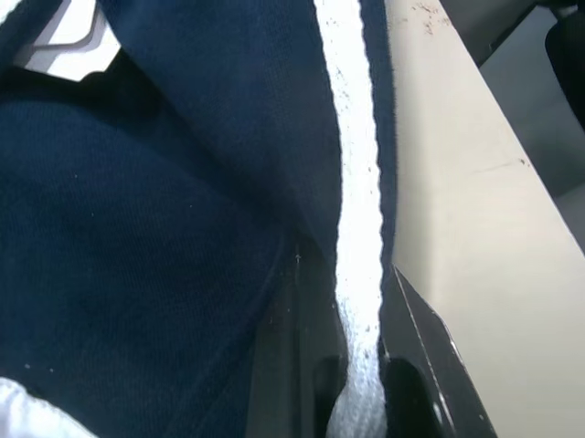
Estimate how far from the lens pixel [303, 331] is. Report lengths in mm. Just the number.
61
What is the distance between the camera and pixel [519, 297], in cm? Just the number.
11.9
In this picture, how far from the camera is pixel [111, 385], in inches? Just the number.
3.3
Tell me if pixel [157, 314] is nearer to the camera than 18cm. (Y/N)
Y.
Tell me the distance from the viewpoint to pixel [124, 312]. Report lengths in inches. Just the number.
3.5
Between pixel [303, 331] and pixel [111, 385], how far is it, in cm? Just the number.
5.4
